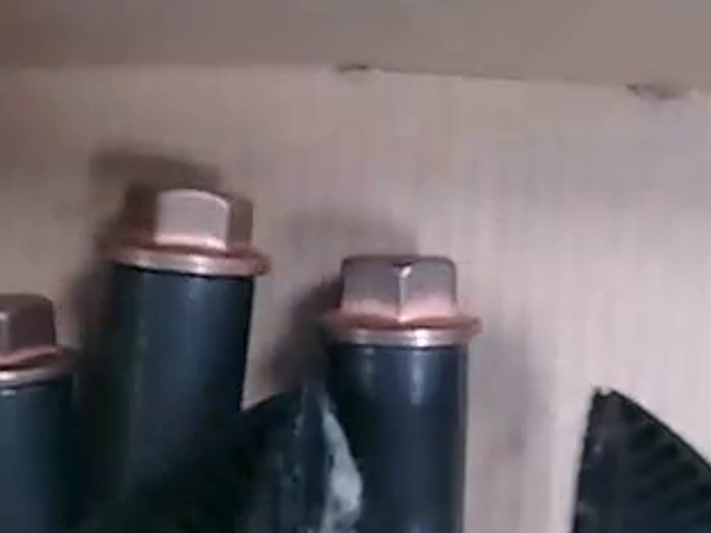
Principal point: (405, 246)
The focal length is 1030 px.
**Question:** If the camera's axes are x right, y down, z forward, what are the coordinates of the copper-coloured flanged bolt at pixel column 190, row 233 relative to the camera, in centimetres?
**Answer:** -2.5, -0.2, 11.9

